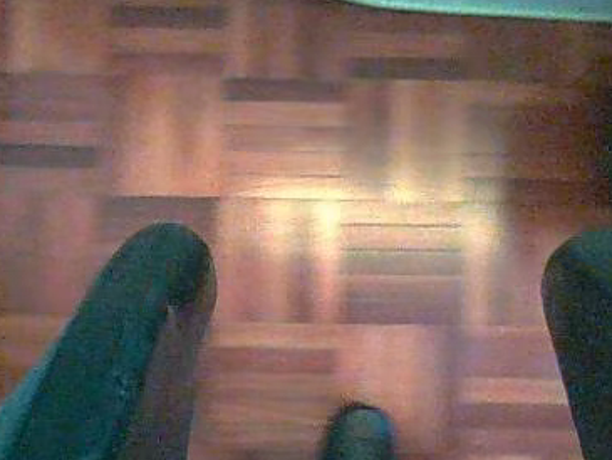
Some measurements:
straight-line distance point (x=544, y=7) to point (x=195, y=101) (mm):
362
depth reading for point (x=195, y=101) (mm):
679
point (x=59, y=227) depth value (mm):
668
point-to-point distance point (x=59, y=227)–point (x=96, y=145) (mm):
88
point (x=41, y=14) depth (from camera) (mm):
682
